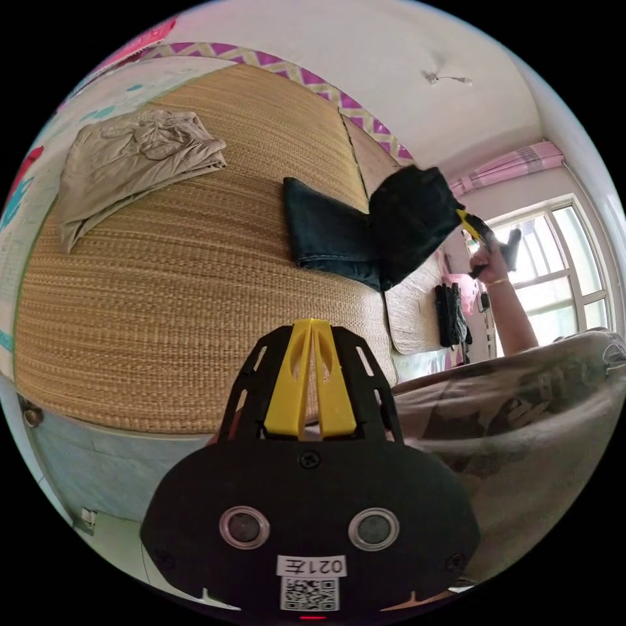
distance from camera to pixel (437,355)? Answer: Pixel (437,355) sits about 103.2 centimetres away.
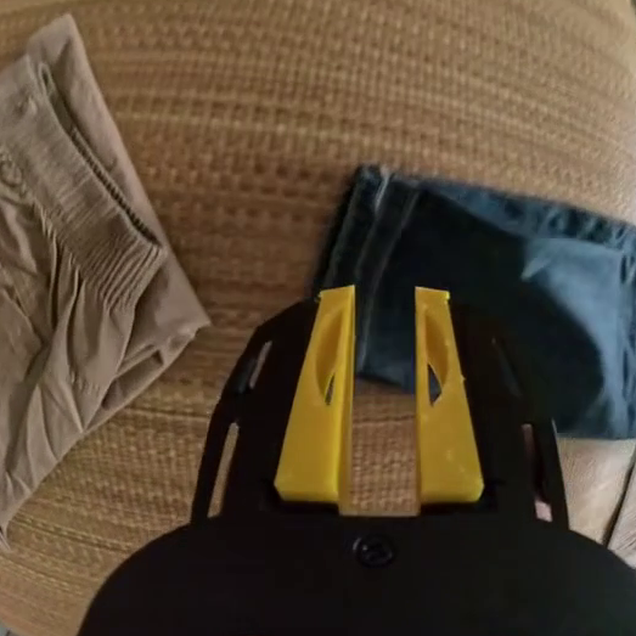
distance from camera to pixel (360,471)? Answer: Pixel (360,471) sits about 30.5 centimetres away.
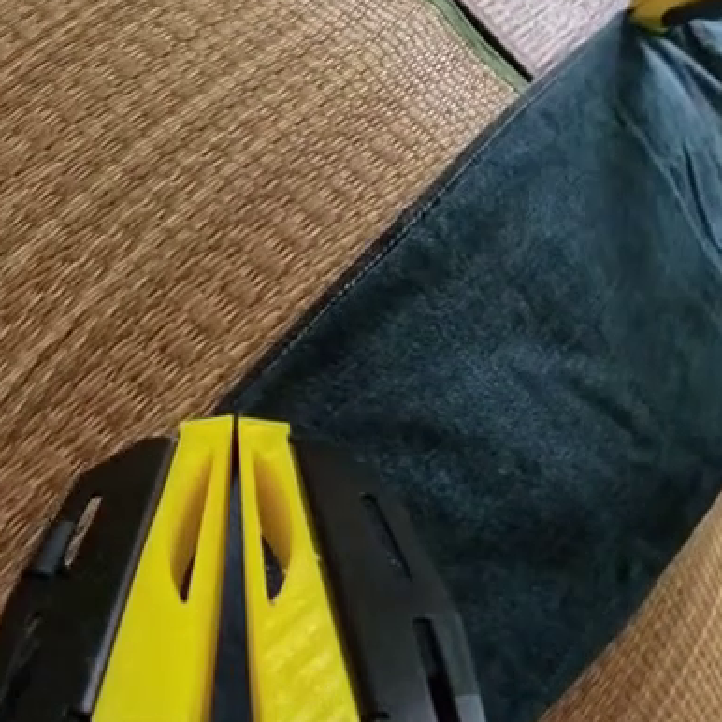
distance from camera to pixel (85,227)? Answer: Pixel (85,227) sits about 21.7 centimetres away.
